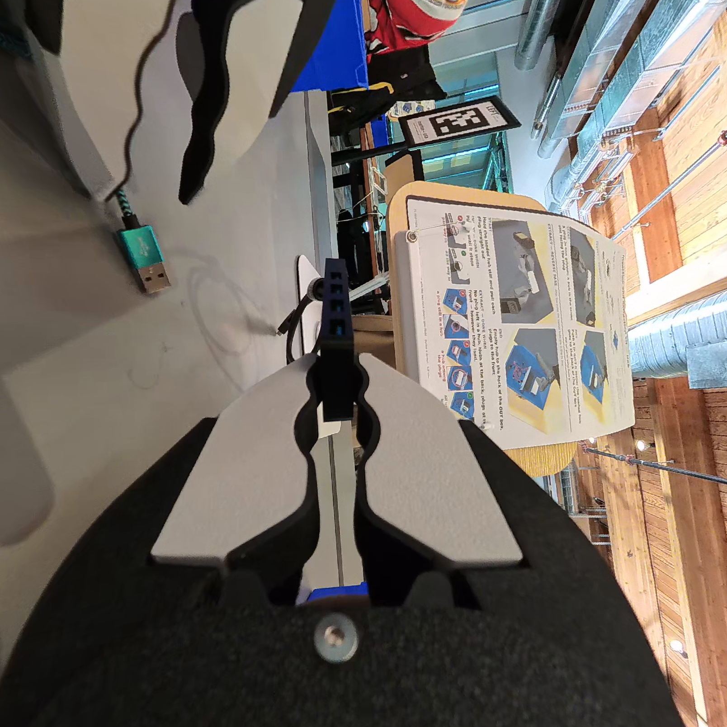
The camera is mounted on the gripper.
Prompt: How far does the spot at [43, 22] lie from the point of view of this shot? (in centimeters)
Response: about 9.6 centimeters

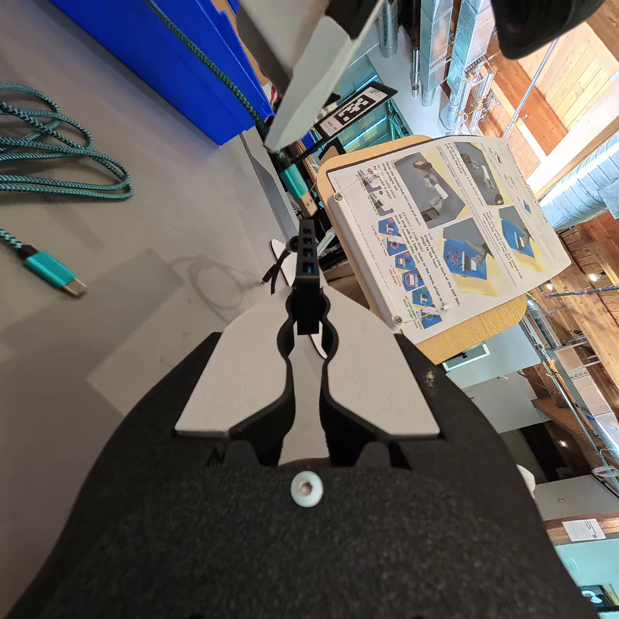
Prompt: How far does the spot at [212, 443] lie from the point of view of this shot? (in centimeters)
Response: about 6.1 centimeters

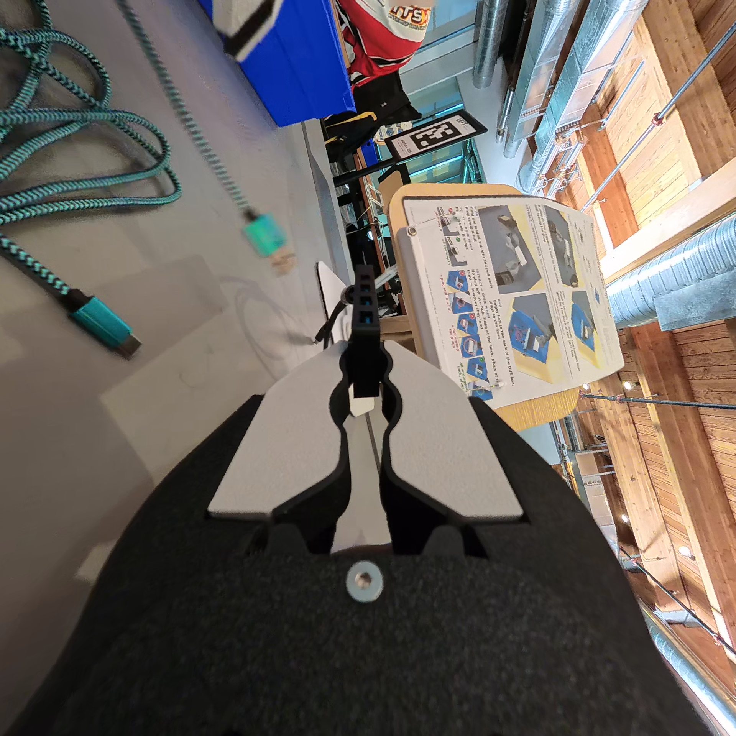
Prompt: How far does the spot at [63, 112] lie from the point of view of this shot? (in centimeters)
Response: about 11.9 centimeters

